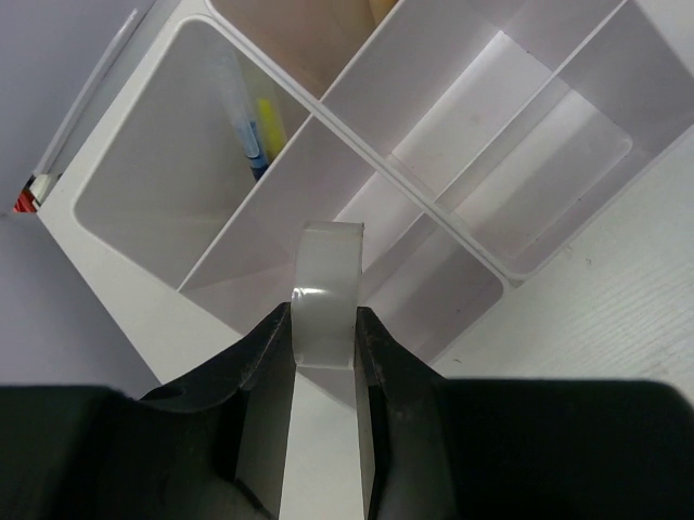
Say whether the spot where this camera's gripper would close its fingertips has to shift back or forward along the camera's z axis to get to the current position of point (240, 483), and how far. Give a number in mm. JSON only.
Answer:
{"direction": "back", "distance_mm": 80}

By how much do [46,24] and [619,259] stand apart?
383 mm

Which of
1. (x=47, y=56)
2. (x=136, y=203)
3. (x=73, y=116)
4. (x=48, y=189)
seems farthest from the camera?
(x=48, y=189)

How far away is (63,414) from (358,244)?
0.109 m

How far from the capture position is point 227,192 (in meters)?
0.238

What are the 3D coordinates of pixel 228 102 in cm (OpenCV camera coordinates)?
(-4.7, -6.8, 17.4)

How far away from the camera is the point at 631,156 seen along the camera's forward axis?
0.704 ft

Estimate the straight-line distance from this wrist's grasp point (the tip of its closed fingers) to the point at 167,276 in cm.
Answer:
7.8

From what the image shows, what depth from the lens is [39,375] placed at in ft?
0.987

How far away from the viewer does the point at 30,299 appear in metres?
0.335

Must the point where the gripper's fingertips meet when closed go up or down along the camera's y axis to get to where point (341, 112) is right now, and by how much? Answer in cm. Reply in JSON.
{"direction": "up", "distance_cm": 7.6}

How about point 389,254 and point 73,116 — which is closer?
point 389,254

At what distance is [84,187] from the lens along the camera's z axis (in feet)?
0.549

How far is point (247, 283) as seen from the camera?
8.60 inches

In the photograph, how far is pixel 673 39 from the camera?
0.673ft

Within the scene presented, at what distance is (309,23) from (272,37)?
0.80 inches

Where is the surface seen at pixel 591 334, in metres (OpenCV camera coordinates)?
(0.136, 0.037, 0.230)

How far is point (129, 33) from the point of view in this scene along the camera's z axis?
32.0 cm

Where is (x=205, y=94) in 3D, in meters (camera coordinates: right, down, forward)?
(-0.055, -0.069, 0.169)

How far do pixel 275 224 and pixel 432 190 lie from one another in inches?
3.73

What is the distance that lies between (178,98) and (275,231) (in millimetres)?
79

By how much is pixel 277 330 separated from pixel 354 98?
0.323 ft

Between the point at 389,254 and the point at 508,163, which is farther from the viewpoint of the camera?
the point at 389,254

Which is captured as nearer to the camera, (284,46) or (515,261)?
(284,46)

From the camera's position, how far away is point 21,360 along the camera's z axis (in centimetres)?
29.8

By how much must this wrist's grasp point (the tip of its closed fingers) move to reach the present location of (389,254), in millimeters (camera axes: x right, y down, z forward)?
(34, -25, 107)

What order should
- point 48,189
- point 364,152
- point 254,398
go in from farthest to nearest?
1. point 48,189
2. point 364,152
3. point 254,398
